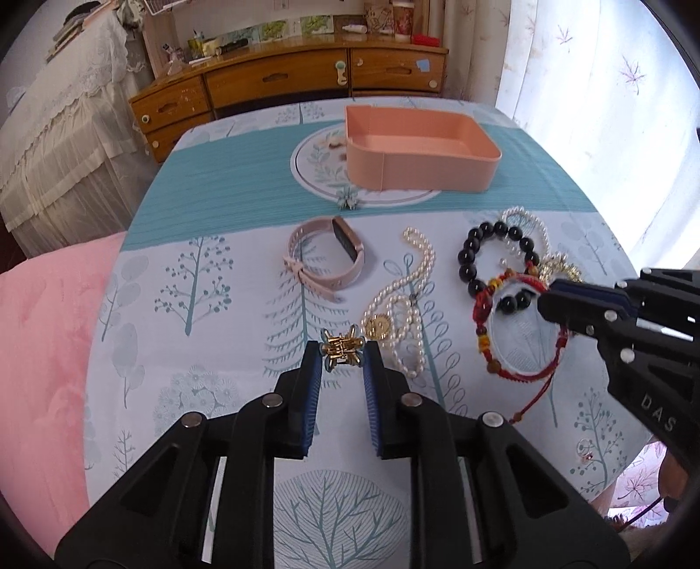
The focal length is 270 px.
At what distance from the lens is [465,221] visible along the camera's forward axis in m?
0.248

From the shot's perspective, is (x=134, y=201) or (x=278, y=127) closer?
(x=278, y=127)

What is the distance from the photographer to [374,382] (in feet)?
0.284

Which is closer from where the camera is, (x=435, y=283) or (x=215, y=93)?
(x=435, y=283)

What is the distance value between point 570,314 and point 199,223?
12.93 inches

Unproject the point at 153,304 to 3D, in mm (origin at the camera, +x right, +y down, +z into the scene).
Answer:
(-180, 28, 209)

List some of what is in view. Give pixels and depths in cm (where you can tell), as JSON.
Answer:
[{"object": "pink watch", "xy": [326, 258], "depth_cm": 22.8}, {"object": "pink tray", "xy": [420, 149]}, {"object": "small gold clasp", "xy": [342, 346], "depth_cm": 12.4}]

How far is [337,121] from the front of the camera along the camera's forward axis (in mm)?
380

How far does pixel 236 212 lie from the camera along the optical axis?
0.269m

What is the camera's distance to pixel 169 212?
0.918ft

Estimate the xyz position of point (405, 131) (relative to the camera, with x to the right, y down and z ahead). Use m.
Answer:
(0.088, -0.202, 0.336)

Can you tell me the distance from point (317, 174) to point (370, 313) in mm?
183

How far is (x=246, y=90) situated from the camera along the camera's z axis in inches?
28.71

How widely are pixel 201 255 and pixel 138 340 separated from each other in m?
0.104

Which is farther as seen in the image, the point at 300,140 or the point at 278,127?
the point at 278,127

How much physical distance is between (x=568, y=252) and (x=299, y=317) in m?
0.290

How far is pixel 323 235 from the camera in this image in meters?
0.243

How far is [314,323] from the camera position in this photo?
7.71 inches
